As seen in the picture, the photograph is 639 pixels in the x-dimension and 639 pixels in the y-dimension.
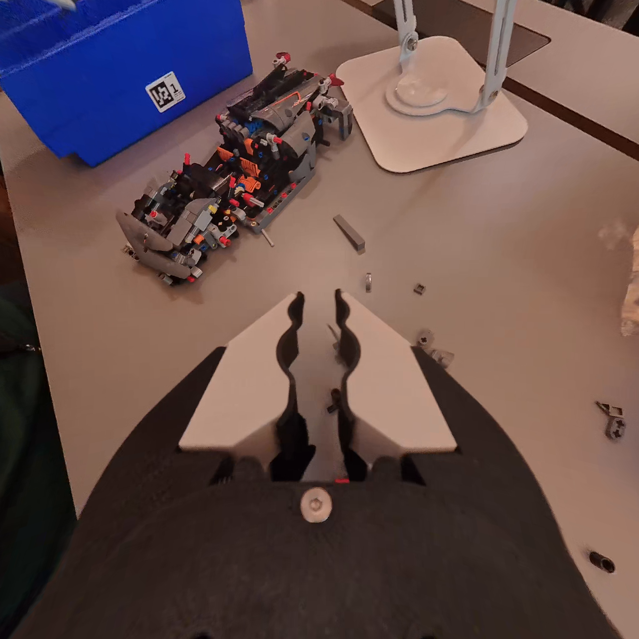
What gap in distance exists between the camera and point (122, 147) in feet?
1.168

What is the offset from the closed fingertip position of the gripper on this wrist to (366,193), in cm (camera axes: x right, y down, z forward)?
(5.0, -11.9, 13.4)

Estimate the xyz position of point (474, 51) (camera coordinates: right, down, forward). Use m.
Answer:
(0.205, -0.356, 0.356)

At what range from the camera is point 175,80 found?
340 mm

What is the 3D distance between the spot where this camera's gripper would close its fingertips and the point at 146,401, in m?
0.186

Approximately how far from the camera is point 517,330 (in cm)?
21.5

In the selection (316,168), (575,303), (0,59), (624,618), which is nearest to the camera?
(624,618)

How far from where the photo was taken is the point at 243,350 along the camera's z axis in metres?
0.091

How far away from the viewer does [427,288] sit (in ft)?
0.781

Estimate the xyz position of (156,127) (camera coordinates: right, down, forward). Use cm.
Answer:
(-22.1, -26.1, 36.5)

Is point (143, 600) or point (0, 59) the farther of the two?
point (0, 59)

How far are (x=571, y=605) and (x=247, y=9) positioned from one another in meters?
0.745

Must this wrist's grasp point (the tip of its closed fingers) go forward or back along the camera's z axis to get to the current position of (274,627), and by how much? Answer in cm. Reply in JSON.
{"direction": "back", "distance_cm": 11.6}

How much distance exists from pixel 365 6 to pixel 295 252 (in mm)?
479

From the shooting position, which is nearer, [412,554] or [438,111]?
[412,554]

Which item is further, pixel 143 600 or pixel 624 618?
pixel 624 618

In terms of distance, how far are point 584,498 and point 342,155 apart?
1.194ft

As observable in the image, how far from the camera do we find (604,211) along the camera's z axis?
246 mm

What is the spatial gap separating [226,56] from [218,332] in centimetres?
38.1

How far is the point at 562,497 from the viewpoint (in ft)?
0.565

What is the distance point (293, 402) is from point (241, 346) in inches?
1.19

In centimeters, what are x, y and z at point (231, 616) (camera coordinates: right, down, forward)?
(-1.2, 4.2, 3.8)

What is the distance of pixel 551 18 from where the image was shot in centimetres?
36.3

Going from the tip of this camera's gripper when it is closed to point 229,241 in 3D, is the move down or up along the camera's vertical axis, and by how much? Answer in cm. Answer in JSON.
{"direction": "up", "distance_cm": 6.2}

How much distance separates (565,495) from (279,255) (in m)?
0.283

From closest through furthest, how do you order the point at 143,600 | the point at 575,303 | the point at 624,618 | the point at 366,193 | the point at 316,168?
the point at 143,600 → the point at 624,618 → the point at 575,303 → the point at 366,193 → the point at 316,168

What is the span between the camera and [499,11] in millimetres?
215
